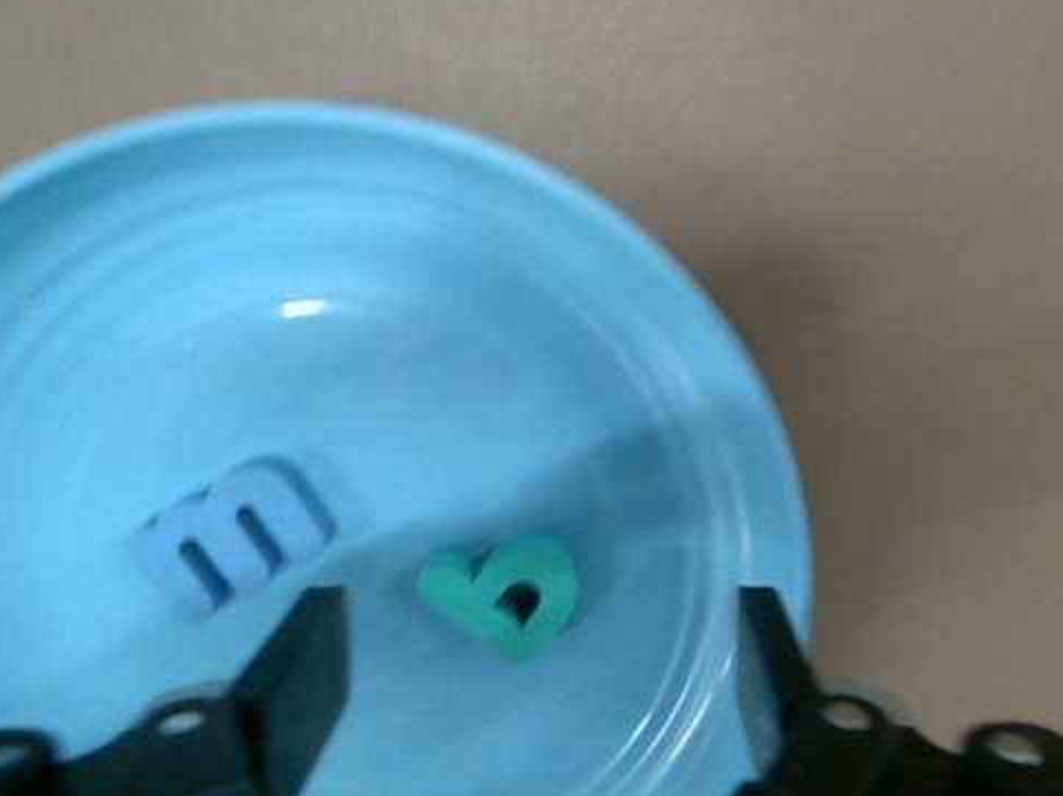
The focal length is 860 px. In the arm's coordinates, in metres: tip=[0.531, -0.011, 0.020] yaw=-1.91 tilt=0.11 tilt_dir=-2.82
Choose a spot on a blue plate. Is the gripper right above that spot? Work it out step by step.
Blue plate: pixel (370, 297)
Spot straight below the gripper: (540, 580)
Gap right in the picture ≈ -0.033 m
Gap up in the picture ≈ 0.060 m
Picture right, in the arm's axes = (cos(yaw), sin(yaw)) = (cos(-1.91), sin(-1.91)) = (-0.333, -0.943)
Picture up, in the arm's axes = (-sin(yaw), cos(yaw)) = (0.943, -0.333)
Move = gap right * picture right + gap up * picture up = -0.033 * (-0.333, -0.943) + 0.060 * (0.943, -0.333) = (0.068, 0.011) m
Goal = tip + move = (0.531, -0.011) + (0.068, 0.011) = (0.599, 0.000) m
Length of the move = sqrt(0.068^2 + 0.011^2) = 0.069 m
Lined up (within 0.02 m)? 0.069 >= 0.02, so no
